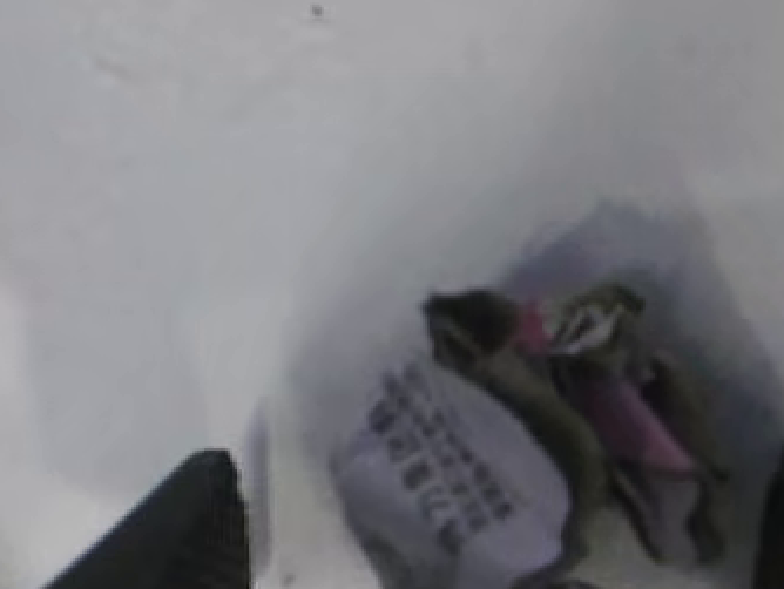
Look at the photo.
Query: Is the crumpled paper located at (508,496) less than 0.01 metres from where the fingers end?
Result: No
